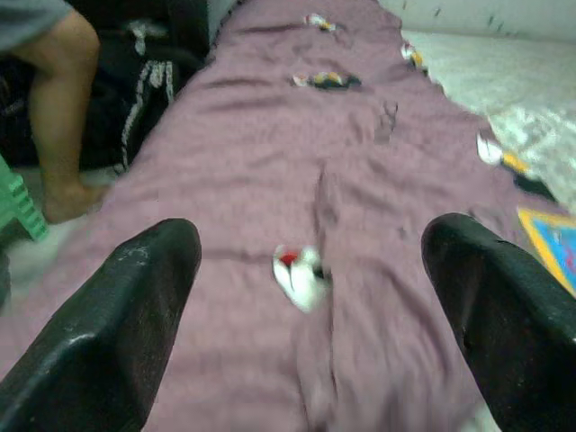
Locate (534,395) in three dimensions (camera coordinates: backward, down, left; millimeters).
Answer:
(-61, 30, -40)

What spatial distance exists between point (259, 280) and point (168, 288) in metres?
0.18

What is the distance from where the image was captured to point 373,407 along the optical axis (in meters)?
0.15

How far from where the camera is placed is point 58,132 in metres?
0.84

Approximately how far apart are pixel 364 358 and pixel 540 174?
1.533ft

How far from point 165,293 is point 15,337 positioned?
208mm

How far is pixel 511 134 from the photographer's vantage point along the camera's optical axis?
597 millimetres

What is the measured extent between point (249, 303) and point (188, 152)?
0.805 ft

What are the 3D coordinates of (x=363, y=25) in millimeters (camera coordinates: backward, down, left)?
(-1055, -548, -211)

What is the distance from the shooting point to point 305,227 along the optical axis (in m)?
0.31

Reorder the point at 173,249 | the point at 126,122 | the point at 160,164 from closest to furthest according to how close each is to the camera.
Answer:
the point at 173,249
the point at 160,164
the point at 126,122

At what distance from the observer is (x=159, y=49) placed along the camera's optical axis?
3.283 feet

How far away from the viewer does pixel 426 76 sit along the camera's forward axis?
0.78m

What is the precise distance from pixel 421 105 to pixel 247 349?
1.639 feet

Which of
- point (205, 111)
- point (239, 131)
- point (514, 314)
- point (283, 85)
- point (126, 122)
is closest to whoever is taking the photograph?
point (514, 314)

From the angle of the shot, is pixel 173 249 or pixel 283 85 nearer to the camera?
pixel 173 249

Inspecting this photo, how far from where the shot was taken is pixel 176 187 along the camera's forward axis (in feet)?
1.18

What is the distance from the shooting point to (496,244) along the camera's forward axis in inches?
2.97

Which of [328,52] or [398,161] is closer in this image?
[398,161]

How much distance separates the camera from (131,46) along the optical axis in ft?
3.30

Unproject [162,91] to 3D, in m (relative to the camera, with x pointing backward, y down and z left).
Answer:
(-0.996, -0.337, 0.347)

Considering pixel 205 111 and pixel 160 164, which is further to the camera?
pixel 205 111

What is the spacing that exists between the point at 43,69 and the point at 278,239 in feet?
2.60
